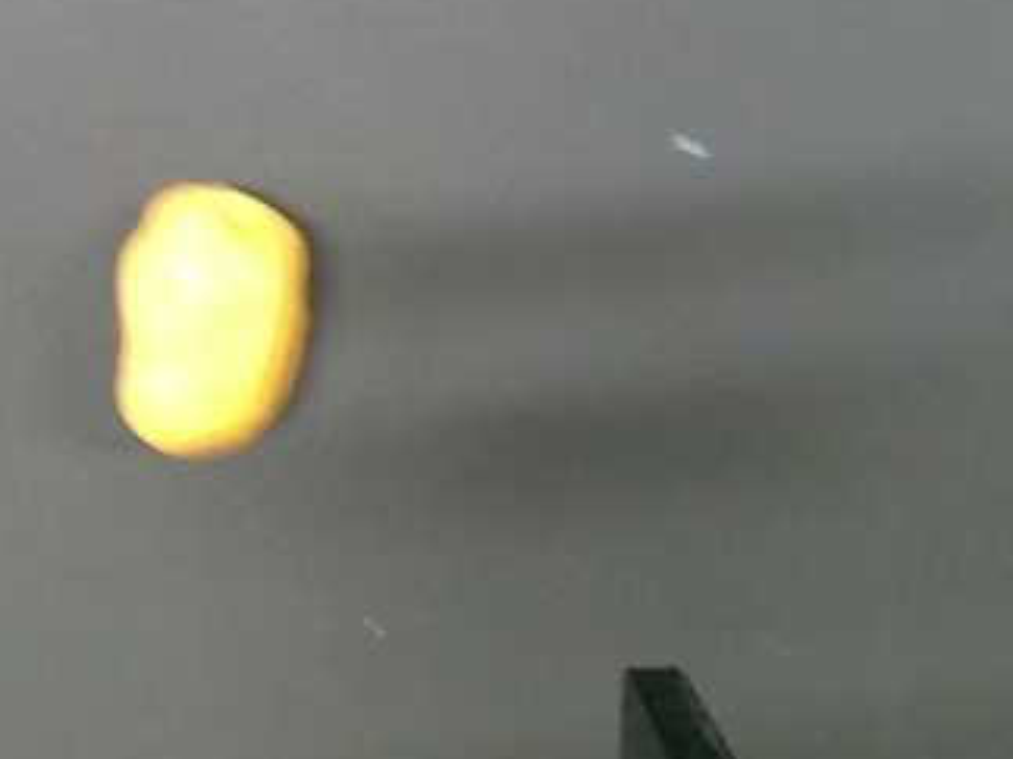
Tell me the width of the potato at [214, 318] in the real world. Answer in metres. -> Roughly 0.068m
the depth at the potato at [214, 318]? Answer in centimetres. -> Roughly 40.0cm
